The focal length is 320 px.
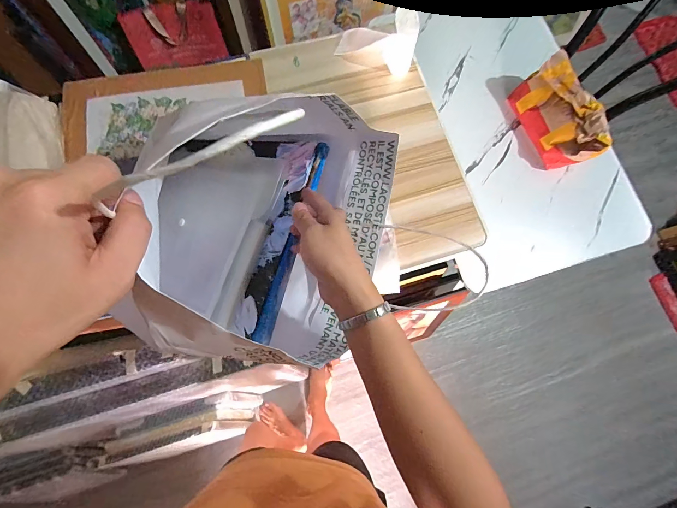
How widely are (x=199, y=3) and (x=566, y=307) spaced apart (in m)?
1.90

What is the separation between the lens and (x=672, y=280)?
1476 mm

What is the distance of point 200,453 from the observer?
3.957 feet

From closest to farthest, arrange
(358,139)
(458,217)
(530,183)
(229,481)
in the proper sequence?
(358,139) < (229,481) < (458,217) < (530,183)

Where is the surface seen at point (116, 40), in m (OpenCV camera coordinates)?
(-0.907, -0.869, 1.298)

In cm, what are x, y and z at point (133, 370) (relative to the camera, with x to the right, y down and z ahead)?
(-36.1, 20.5, 56.1)

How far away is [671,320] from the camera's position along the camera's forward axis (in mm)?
1464

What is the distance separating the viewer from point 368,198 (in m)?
0.40

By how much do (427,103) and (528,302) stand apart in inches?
41.66

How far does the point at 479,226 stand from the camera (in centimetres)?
66.0

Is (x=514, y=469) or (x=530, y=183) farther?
(x=514, y=469)

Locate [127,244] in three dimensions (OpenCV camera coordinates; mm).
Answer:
(-118, -5, 178)

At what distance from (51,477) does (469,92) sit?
5.551 feet

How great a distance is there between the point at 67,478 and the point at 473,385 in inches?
59.99

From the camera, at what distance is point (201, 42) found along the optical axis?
1321 millimetres

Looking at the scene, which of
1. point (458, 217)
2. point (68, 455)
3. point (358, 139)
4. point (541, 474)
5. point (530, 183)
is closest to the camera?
point (358, 139)

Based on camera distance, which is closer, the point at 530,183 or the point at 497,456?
the point at 530,183

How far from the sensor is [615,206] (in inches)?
31.21

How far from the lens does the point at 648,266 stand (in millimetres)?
1571

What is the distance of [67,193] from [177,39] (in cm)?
151.2

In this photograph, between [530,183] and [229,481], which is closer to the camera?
[229,481]

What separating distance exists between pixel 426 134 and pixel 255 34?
1028 mm

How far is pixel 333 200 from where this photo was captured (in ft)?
1.38
